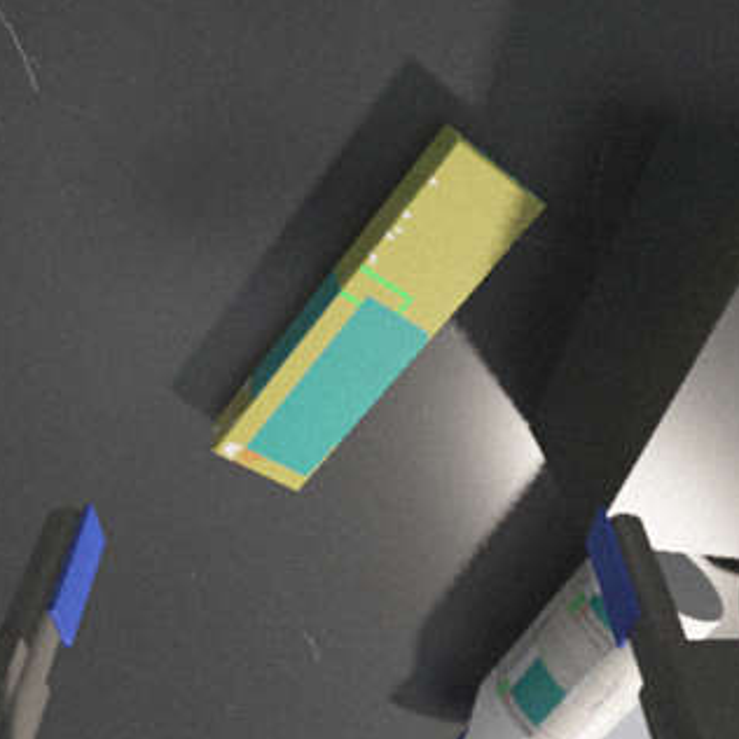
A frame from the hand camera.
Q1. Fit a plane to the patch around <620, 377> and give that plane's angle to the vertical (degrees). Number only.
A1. 0

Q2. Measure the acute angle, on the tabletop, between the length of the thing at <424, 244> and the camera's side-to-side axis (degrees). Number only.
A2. 52

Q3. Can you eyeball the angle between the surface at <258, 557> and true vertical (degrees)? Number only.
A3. 90

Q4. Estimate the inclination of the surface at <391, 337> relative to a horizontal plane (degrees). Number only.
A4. 0

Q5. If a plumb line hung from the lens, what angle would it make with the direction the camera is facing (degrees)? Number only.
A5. 34

